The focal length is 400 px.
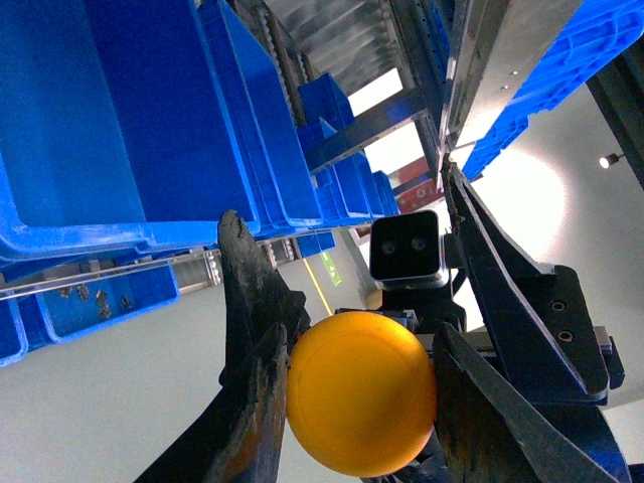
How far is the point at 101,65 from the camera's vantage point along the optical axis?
22.74 inches

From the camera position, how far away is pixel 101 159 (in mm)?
527

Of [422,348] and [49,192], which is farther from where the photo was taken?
[49,192]

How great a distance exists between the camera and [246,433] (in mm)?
65

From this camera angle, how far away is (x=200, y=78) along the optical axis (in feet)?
1.770

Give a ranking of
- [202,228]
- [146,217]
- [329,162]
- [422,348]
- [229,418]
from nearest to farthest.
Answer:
[229,418]
[422,348]
[202,228]
[146,217]
[329,162]

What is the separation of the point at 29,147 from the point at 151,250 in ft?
0.759

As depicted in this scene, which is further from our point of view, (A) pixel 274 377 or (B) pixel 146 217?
(B) pixel 146 217

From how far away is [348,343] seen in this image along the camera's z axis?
0.298 ft

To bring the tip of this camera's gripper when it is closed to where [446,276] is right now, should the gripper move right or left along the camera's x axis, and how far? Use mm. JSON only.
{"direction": "right", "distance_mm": 60}

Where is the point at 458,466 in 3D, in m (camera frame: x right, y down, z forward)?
(0.027, 0.043, 0.077)

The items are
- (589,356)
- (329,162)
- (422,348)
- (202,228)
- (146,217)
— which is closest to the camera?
(422,348)

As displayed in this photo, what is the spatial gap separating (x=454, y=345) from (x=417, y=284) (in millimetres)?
140

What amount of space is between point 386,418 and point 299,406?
1.9 cm

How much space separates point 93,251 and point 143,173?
32.2 centimetres

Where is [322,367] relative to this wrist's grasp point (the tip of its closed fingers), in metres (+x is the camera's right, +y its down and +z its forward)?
(-0.008, 0.006, -0.011)

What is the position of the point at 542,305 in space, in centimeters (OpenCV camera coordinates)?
(8.5, 2.3, 15.2)

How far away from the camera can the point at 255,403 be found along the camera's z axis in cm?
7.1

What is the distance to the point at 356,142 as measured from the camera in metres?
0.944

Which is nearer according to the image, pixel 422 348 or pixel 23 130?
pixel 422 348

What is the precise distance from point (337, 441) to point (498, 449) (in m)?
0.036

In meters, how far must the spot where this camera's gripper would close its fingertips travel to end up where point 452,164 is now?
0.098

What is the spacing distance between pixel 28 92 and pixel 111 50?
0.158m

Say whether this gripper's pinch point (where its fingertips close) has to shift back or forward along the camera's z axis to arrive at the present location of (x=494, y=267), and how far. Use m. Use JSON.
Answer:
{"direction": "forward", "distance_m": 0.037}

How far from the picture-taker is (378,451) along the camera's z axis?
0.287ft

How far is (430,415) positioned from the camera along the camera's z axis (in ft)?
0.287

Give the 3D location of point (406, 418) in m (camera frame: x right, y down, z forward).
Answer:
(0.019, 0.038, 0.087)
